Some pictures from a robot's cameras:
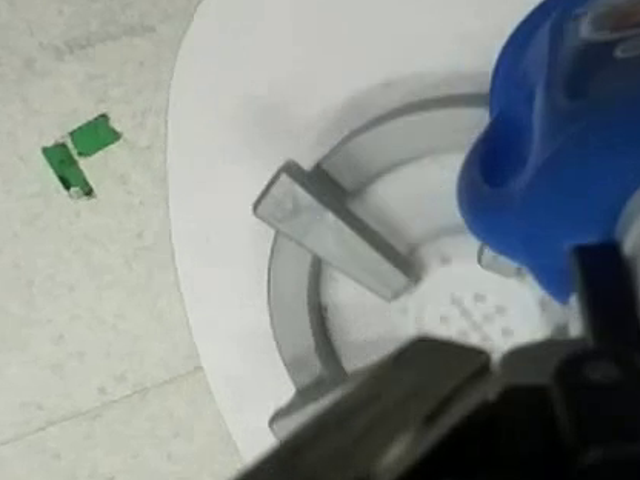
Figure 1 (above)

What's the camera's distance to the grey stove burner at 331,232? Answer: around 12 inches
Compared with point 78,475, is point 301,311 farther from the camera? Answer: no
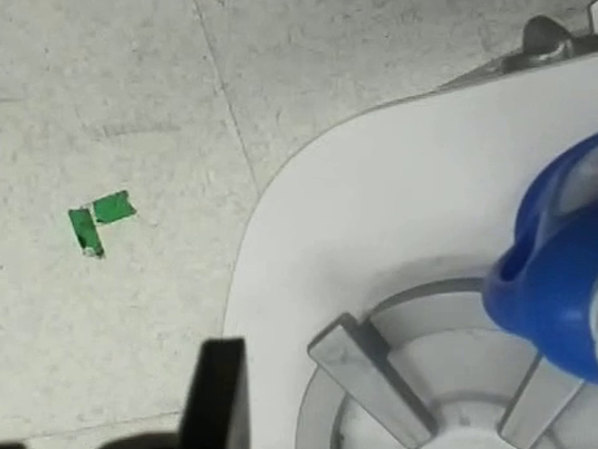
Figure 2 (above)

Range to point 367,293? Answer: around 12 inches
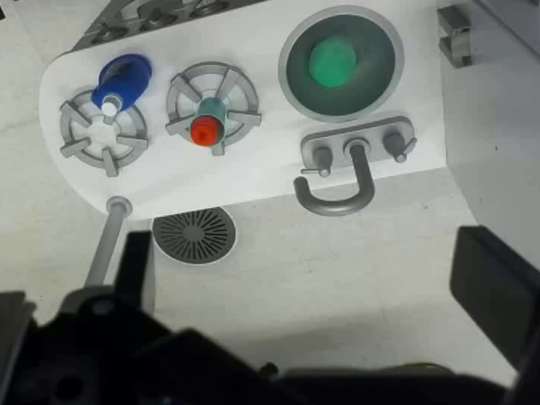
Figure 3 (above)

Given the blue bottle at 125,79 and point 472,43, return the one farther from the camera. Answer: the blue bottle at 125,79
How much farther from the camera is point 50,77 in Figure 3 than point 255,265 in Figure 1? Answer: 16 inches
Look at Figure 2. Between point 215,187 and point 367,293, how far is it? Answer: around 21 inches
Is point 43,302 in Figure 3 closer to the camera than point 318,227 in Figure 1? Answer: no
